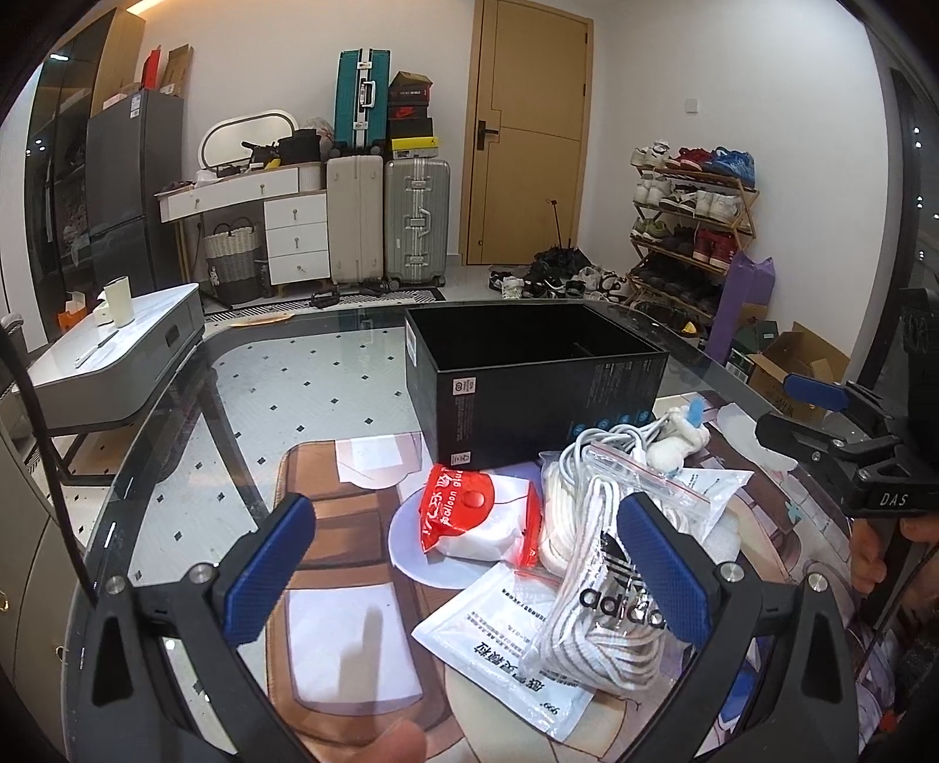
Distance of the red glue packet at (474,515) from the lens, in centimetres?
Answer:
Looks like 17.5 centimetres.
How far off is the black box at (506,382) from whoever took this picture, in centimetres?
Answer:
Depth: 20.1 centimetres.
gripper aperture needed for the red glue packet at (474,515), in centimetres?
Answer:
Around 6.3 centimetres, I'd say.
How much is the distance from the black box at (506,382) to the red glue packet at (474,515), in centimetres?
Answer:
Roughly 7.5 centimetres.
